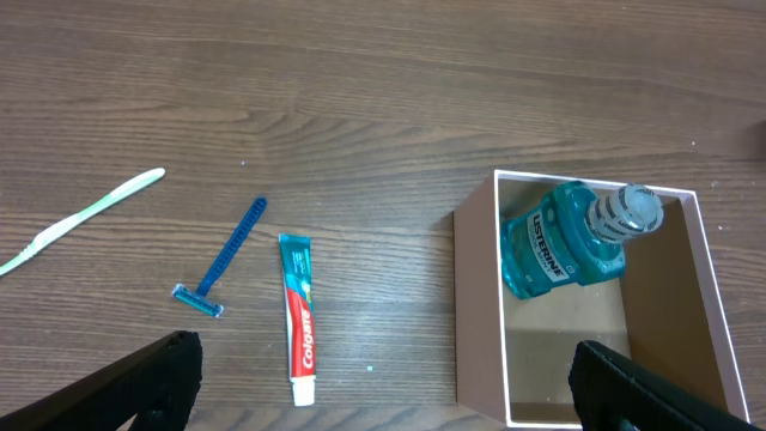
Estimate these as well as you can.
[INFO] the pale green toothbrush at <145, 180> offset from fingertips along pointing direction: 0.269 m.
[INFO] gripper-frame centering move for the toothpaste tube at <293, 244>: Left 0.082 m and down 0.107 m.
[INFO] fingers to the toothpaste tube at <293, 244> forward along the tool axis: 0.236 m.
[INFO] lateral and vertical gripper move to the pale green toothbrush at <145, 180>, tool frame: Left 0.224 m and down 0.056 m.
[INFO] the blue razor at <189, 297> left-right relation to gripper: Left.
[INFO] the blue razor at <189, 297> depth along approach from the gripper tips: 0.198 m.
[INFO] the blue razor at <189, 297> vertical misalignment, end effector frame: Down 0.137 m.
